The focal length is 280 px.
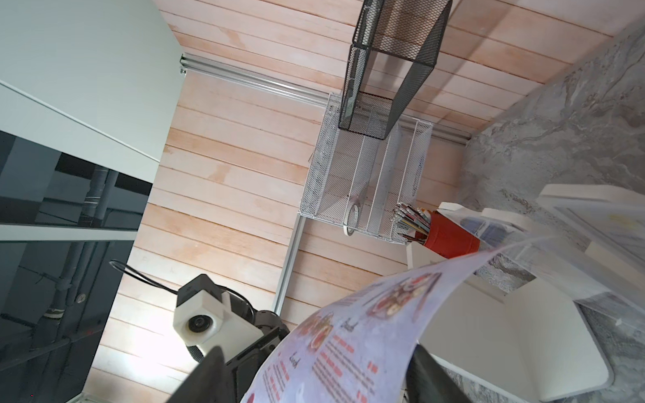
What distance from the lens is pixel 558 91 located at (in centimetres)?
51.1

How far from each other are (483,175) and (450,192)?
190 millimetres

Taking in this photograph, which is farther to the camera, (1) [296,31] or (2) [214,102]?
(2) [214,102]

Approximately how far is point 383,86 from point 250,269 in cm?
65.5

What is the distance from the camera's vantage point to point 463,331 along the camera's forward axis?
1.298 feet

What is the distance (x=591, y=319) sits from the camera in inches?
13.98

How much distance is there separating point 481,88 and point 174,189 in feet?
3.080

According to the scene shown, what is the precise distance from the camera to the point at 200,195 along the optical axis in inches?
35.85

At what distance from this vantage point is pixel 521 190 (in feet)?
1.783

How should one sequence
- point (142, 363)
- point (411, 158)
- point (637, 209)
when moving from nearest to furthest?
point (637, 209) → point (411, 158) → point (142, 363)

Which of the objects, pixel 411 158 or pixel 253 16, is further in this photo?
pixel 411 158

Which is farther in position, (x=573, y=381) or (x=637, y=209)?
(x=573, y=381)

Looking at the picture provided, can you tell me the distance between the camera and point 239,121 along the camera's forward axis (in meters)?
0.932

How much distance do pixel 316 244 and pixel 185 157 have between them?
1.699 ft

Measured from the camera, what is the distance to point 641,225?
0.151 m

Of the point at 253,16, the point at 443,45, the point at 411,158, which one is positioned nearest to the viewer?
the point at 443,45

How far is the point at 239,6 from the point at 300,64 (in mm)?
207

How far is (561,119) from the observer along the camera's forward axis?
0.485m

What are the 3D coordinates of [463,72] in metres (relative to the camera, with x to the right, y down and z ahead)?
(0.326, -0.280, 0.647)

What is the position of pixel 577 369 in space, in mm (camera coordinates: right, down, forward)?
(321, 197, 350)

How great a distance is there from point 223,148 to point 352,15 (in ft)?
1.836

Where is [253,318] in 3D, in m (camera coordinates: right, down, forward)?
(-0.078, 0.123, 0.307)

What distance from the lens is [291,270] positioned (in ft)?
2.795
